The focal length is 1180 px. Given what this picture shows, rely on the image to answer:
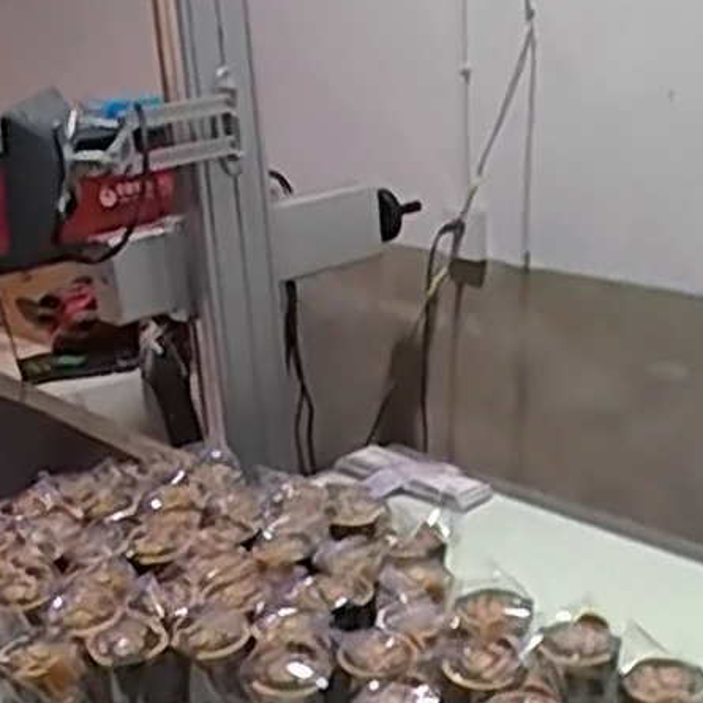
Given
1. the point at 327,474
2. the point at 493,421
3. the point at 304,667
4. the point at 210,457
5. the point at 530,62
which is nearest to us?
the point at 304,667

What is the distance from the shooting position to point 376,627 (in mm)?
1018

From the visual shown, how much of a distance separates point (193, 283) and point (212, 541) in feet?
2.312

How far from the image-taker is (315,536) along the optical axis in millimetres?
1183

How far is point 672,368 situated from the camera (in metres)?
1.831

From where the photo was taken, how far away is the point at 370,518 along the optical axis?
1.219m

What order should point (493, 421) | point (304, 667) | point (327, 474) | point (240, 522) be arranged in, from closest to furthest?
point (304, 667)
point (240, 522)
point (327, 474)
point (493, 421)

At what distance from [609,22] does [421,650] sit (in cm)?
114.1

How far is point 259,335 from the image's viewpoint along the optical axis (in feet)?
6.287

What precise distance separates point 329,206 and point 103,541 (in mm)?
799

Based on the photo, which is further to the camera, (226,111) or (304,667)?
(226,111)

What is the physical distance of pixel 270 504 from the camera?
4.085 ft

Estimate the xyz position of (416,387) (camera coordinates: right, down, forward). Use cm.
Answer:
(11.5, 6.6, 210.2)

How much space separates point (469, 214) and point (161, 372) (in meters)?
0.716

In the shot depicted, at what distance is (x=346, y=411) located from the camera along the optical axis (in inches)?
93.18

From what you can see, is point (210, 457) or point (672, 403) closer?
point (210, 457)

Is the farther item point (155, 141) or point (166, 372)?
point (166, 372)

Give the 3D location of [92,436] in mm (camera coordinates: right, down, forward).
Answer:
(-409, 135, 1844)

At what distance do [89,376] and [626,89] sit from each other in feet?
3.810

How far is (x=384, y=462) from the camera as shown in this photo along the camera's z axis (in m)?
1.634

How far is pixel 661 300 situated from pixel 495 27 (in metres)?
0.484

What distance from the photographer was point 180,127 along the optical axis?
1.579 m

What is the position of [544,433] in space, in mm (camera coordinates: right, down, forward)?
(330, 142, 2023)
